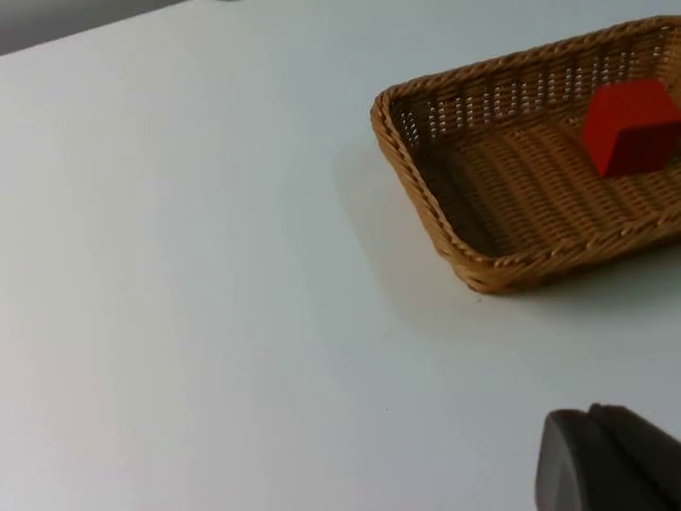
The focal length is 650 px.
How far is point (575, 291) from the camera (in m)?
0.460
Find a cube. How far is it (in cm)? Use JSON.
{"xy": [630, 127], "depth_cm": 48.3}
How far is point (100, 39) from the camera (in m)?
0.691
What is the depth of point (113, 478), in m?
0.402
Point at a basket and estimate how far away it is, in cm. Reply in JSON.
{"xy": [404, 160], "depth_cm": 47.6}
